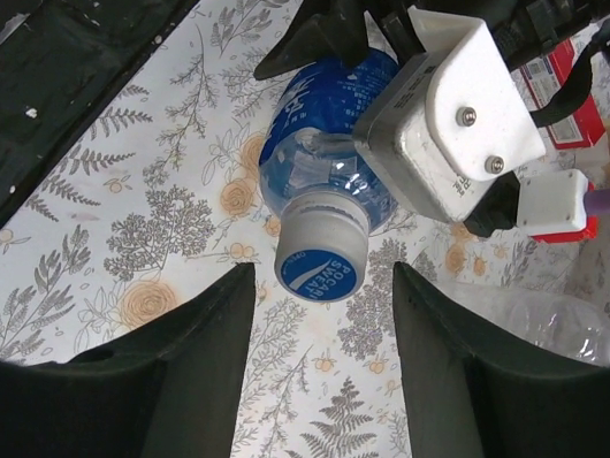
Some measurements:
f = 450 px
[request] Along the viewing direction, how far away is point (22, 381)? Report lengths in inches.
[reply] 1.7 inches
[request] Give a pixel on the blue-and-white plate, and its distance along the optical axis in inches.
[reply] I don't see any blue-and-white plate in this image.
[request] Tell me how far into the scene point (24, 138) sits, measured from the camera. Report lengths in inches.
[reply] 12.0 inches
[request] which one is more distant the blue-labelled bottle or point (309, 65)
[reply] point (309, 65)
[request] Point to a blue-white cap.
[reply] (321, 261)
